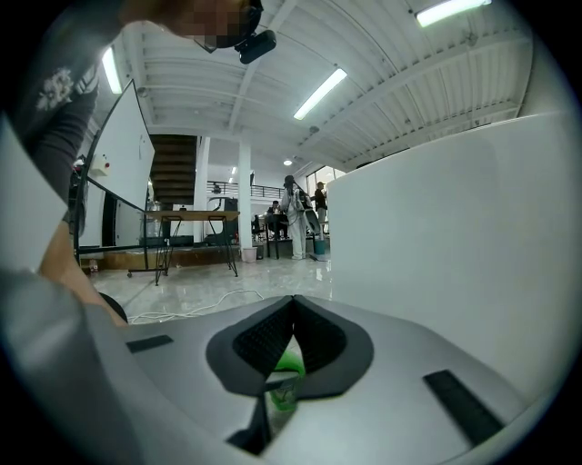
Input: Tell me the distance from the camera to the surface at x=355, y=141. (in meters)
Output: 3.26 m
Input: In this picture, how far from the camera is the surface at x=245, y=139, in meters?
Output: 2.71 m
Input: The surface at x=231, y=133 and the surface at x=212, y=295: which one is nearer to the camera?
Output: The surface at x=212, y=295
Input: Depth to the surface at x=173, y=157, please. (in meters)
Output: 2.58 m
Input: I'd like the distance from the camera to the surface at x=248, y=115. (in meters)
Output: 2.32 m
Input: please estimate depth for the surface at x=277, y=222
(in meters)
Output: 2.74 m
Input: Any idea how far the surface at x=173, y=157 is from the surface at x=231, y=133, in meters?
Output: 1.68 m
